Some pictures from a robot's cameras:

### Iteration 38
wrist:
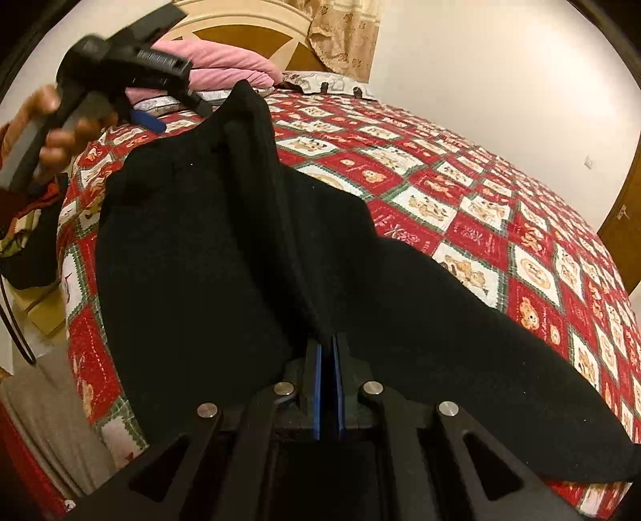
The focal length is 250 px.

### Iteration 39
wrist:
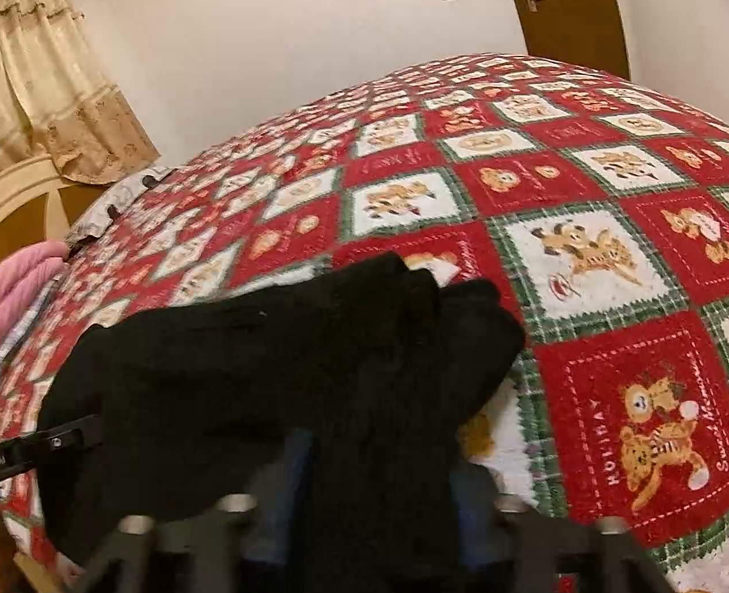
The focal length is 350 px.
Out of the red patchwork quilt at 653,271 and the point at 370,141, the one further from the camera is the point at 370,141.
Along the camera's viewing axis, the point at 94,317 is 35.5 centimetres out.
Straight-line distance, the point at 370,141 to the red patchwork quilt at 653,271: 36.3 centimetres.
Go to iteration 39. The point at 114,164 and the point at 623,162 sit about 194.1 centimetres from each other.
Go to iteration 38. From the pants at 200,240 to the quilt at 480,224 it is 33.3 centimetres.
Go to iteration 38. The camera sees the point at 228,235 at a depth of 14.2 centimetres.
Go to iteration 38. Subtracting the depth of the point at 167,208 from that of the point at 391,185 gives 14.9 centimetres.
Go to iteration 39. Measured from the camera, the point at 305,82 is 186.2 centimetres away.
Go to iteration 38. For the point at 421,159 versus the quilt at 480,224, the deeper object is the point at 421,159.
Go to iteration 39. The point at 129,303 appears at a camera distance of 33.7 centimetres.
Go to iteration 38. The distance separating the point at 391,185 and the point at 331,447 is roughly 30.0 centimetres.
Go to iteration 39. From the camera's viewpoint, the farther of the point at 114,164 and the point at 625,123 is the point at 114,164.
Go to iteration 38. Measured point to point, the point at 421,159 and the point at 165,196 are 46.8 centimetres apart.
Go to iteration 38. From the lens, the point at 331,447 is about 8.7 centimetres away.
